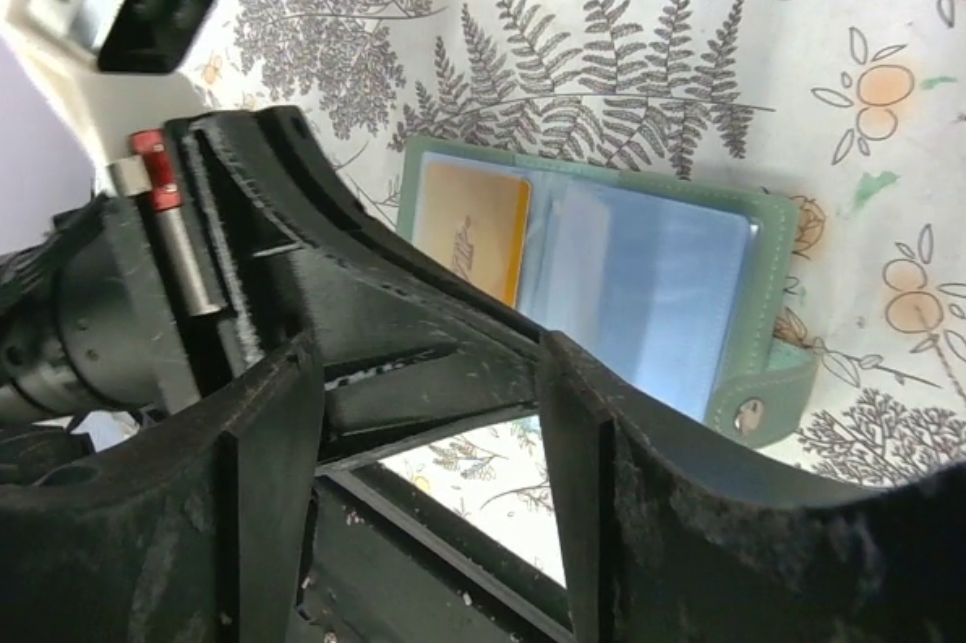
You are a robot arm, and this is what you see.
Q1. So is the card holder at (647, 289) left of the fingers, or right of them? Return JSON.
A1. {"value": "right"}

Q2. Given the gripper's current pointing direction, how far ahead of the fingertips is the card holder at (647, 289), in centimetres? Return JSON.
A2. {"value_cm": 5.8}

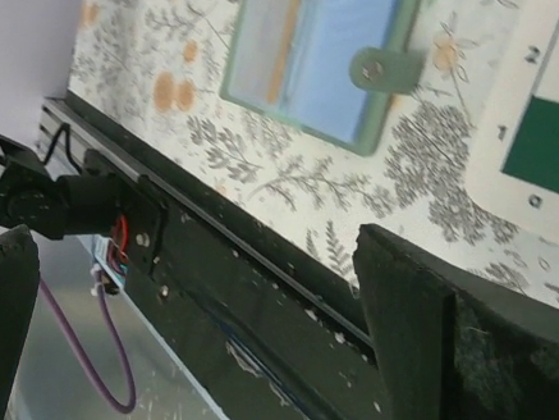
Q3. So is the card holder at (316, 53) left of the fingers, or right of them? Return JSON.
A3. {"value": "right"}

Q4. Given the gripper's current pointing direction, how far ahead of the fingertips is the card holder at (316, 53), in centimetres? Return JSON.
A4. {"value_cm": 20.0}

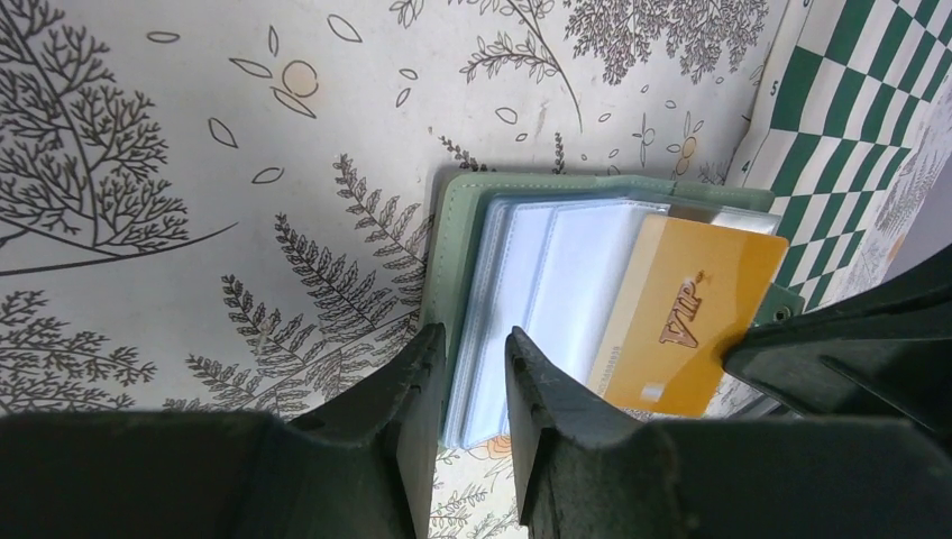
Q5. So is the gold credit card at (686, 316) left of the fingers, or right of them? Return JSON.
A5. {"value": "right"}

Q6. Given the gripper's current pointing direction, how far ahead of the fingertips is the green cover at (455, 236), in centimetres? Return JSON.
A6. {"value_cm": 1.5}

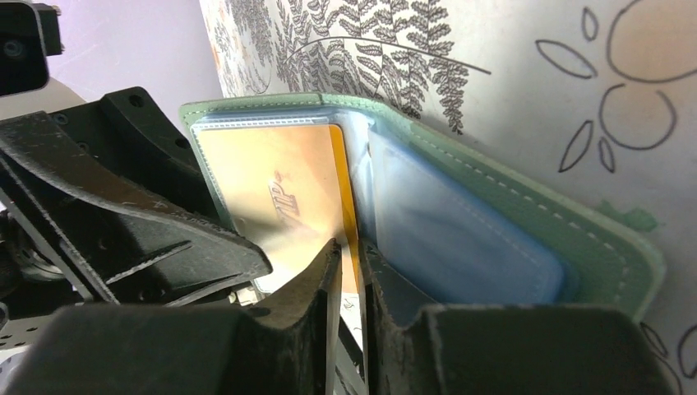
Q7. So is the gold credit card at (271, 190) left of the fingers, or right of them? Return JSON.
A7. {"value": "left"}

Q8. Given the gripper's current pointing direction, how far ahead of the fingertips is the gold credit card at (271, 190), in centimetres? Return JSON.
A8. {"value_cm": 1.4}

